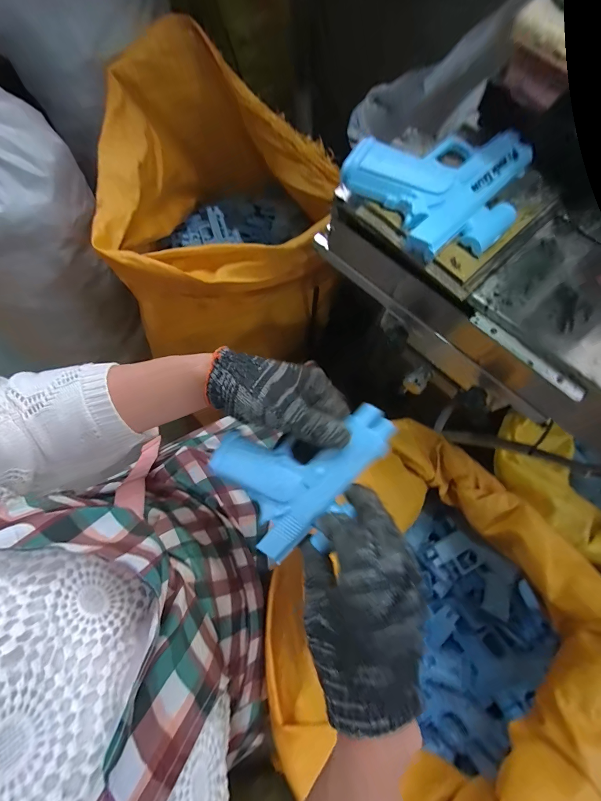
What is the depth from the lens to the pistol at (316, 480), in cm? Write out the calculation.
Edge pixels: (259, 523), (391, 422)
True size across the view ≈ 14.1 cm
Size in pixels = √((391 - 259)² + (523 - 422)²) = 166 px
Focal length ≈ 320 px
Distance = focal length × true size / size in pixels = 320 × 14.1 / 166 = 27.2 cm
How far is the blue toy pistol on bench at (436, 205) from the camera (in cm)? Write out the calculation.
Edge pixels: (340, 170), (531, 162)
True size across the view ≈ 15.2 cm
Size in pixels = √((531 - 340)² + (170 - 162)²) = 191 px
Distance = focal length × true size / size in pixels = 320 × 15.2 / 191 = 25.5 cm
